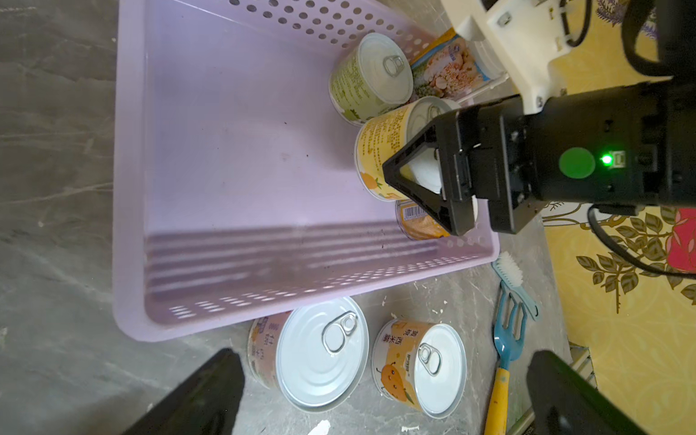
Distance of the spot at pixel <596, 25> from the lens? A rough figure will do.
0.55 meters
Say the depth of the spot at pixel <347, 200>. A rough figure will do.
0.33 meters
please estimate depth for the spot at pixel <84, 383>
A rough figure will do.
0.21 meters
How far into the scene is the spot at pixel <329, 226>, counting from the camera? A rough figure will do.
0.31 meters
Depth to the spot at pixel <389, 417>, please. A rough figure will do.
0.32 meters
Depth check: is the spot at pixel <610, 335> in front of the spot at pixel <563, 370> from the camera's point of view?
no
